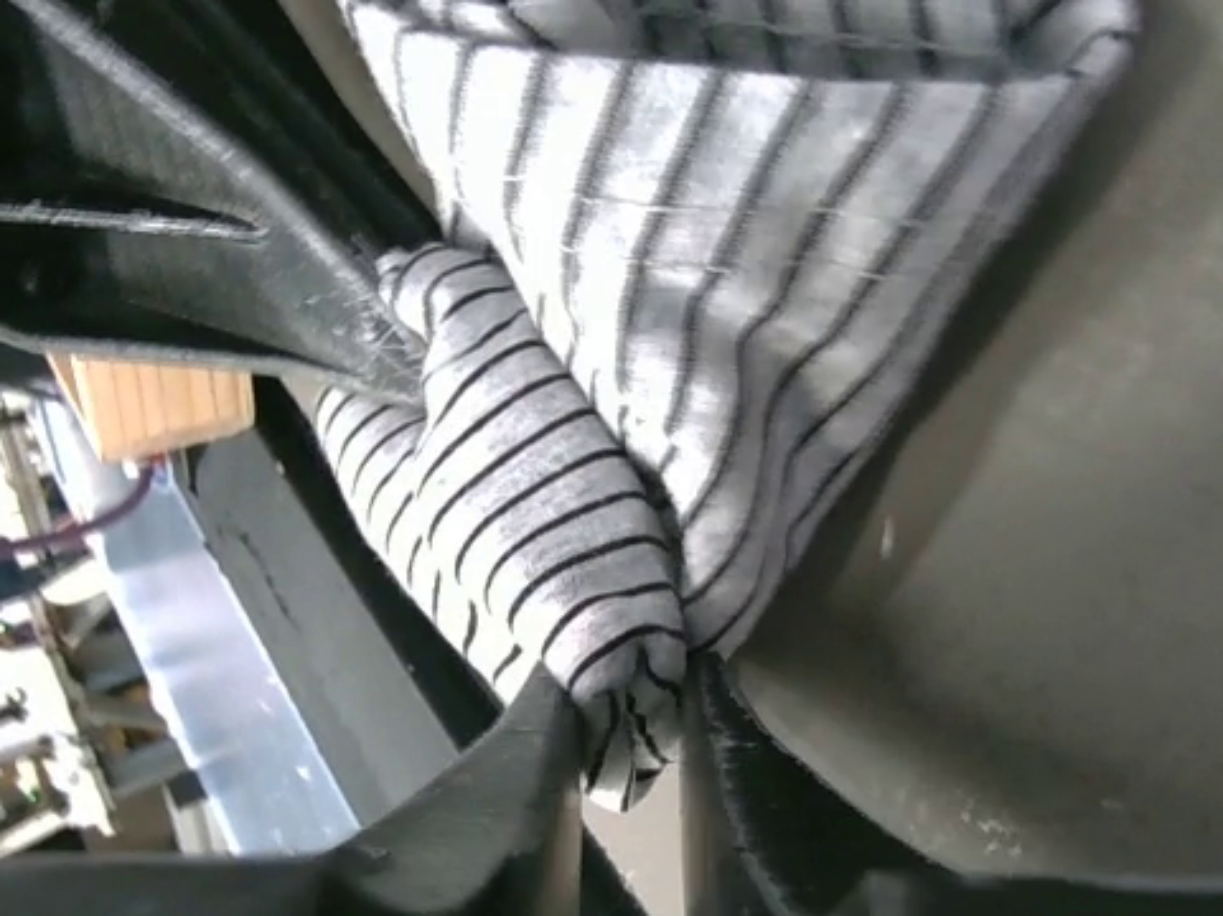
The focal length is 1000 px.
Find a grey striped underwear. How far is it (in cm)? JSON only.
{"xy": [731, 148], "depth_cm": 7.5}
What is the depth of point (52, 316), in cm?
16.6
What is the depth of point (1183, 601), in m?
0.091
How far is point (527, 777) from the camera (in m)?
0.094
